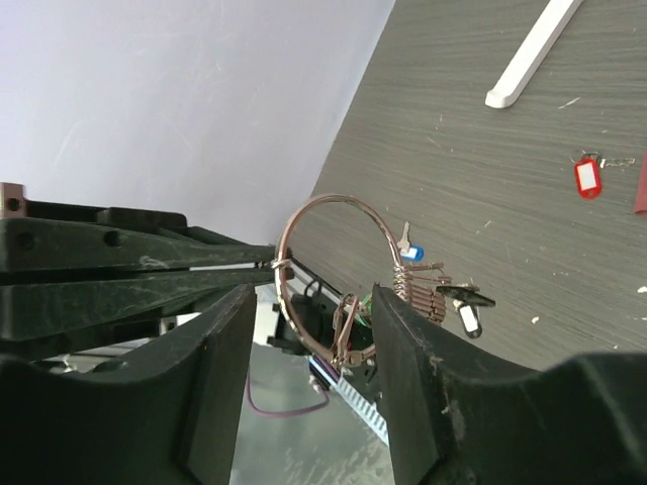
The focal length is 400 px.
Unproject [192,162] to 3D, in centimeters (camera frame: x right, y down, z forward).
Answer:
(-23.7, -16.1, 74.9)

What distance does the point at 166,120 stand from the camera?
27.46 inches

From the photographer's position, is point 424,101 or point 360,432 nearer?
point 360,432

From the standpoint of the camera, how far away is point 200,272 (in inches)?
7.33

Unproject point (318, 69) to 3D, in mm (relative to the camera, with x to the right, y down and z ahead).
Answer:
(2, -365, 811)

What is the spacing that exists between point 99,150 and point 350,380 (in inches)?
22.13

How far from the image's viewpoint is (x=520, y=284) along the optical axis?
47.6 cm

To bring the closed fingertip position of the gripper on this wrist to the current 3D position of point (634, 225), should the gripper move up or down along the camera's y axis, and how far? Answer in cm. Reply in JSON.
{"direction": "up", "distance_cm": 4.0}

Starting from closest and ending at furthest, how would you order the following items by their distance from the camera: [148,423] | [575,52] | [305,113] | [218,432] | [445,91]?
1. [148,423]
2. [218,432]
3. [575,52]
4. [445,91]
5. [305,113]

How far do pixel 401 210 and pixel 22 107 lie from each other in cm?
59.9

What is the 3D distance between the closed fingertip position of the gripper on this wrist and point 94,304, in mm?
97

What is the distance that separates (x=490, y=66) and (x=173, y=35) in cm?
50.9

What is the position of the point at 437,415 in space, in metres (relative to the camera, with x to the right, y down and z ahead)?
(0.019, 0.027, 0.064)

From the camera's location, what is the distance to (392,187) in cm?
67.3

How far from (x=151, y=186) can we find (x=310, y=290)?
1.156ft

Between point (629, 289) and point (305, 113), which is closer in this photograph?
point (629, 289)

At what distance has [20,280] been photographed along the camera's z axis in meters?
0.163

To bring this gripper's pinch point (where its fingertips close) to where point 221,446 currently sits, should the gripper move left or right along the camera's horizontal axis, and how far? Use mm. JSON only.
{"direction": "left", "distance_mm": 21}

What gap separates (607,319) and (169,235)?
1.406ft

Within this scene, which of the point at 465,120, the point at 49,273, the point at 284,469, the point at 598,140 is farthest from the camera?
the point at 284,469

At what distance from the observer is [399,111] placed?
703 mm

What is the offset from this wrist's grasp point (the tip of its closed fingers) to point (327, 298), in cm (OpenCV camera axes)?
(1.8, 7.4, 56.1)

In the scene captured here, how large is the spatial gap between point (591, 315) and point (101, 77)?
74.9 cm

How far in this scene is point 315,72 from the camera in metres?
0.810

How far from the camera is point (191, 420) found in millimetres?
72

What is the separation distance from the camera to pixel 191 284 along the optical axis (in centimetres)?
18.4

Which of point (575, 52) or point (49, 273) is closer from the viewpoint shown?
point (49, 273)
